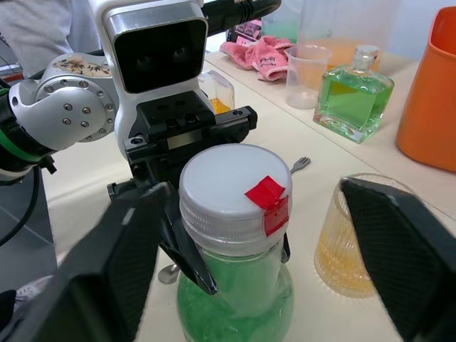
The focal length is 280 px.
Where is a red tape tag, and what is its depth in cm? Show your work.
Position in the image: (265, 195)
Edges: (260, 182), (282, 225)
Span in the image = √((282 - 260)² + (225 - 182)²) = 48 px
Actual span ≈ 1.6 cm
Depth = focal length · actual span / span in the image = 280 · 1.6 / 48 = 9.3 cm
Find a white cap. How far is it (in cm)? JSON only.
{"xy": [222, 220], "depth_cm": 8.5}
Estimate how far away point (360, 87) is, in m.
0.39
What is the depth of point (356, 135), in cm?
41.9
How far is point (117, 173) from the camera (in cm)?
38.2
